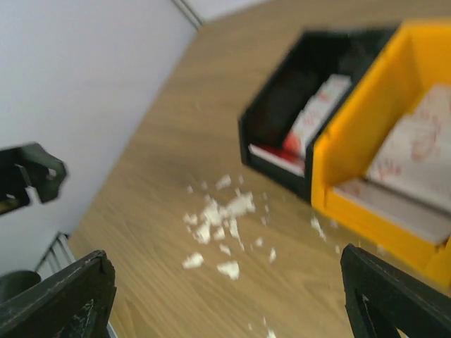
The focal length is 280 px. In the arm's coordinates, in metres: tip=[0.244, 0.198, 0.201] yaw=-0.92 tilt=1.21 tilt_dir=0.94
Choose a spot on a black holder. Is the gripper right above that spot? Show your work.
Black holder: at (321, 54)
Going straight down, the gripper lands at: (374, 327)
Error right in the image: about 0.042 m (measured in the arm's xy plane; from this camera angle, the point appears left of the landing spot)
Error up in the image: about 0.288 m
Image right, in the arm's axes = (cos(yaw), sin(yaw)) = (cos(-0.92), sin(-0.92)) = (0.606, -0.796)
Image up, in the arm's axes = (-sin(yaw), cos(yaw)) = (0.796, 0.606)
Move = error right * image right + error up * image up = 0.042 * (0.606, -0.796) + 0.288 * (0.796, 0.606) = (0.255, 0.141) m
Target = tip + move = (0.244, 0.198) + (0.255, 0.141) = (0.499, 0.339) m
Length of the move = sqrt(0.255^2 + 0.141^2) = 0.291 m
Lined up (within 0.02 m)? 0.291 >= 0.02, so no
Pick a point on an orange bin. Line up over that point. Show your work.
Orange bin: at (414, 61)
Going straight down, the gripper lands at: (374, 327)
Error right in the image: about 0.112 m
Error up in the image: about 0.200 m
Image right, in the arm's axes = (cos(yaw), sin(yaw)) = (cos(-0.92), sin(-0.92)) = (0.606, -0.796)
Image up, in the arm's axes = (-sin(yaw), cos(yaw)) = (0.796, 0.606)
Move = error right * image right + error up * image up = 0.112 * (0.606, -0.796) + 0.200 * (0.796, 0.606) = (0.227, 0.032) m
Target = tip + move = (0.244, 0.198) + (0.227, 0.032) = (0.471, 0.230) m
Length of the move = sqrt(0.227^2 + 0.032^2) = 0.229 m
Lined up already (within 0.02 m)? 0.229 >= 0.02, so no
